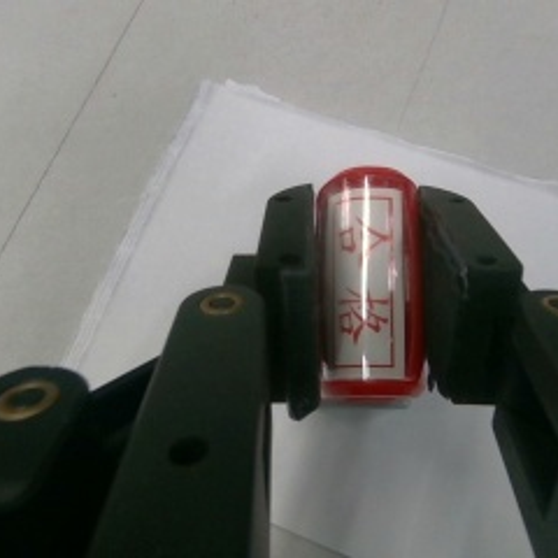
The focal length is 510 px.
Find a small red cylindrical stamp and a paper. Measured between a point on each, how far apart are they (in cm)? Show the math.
Small red cylindrical stamp: pixel (366, 201), depth ≈ 10.6 cm
Paper: pixel (394, 489), depth ≈ 12.4 cm
Offset across the image ≈ 6.9 cm
Depth offset = 12.4 − 10.6 = 1.8 cm
Total distance = √(offset across the image² + depth offset²) = √(6.9² + 1.8²) = 7.1 cm
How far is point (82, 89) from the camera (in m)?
0.152
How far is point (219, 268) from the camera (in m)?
0.137
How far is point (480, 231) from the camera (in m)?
0.094
